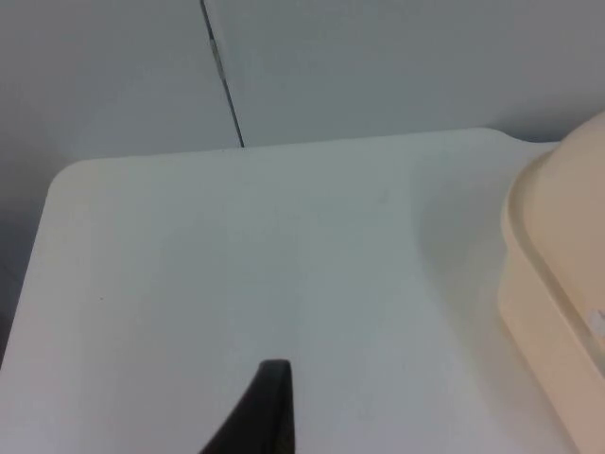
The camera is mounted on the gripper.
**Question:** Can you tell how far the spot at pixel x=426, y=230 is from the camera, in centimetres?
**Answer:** 57.2

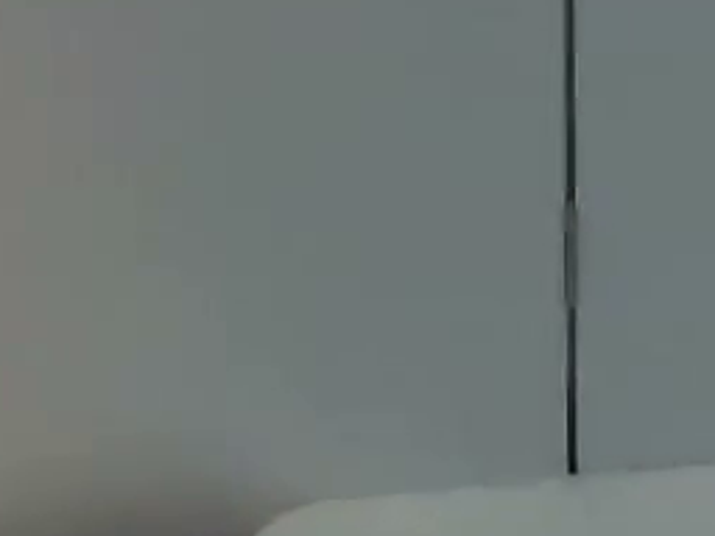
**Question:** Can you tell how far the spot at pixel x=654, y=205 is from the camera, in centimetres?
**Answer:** 61.8

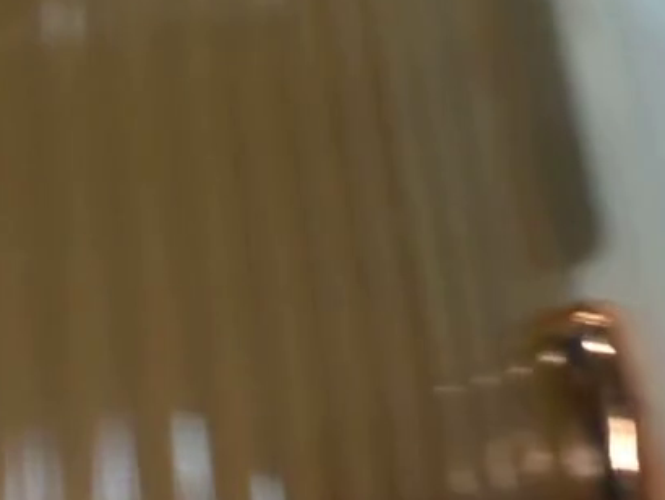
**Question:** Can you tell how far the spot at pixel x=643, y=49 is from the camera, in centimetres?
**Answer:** 30.2

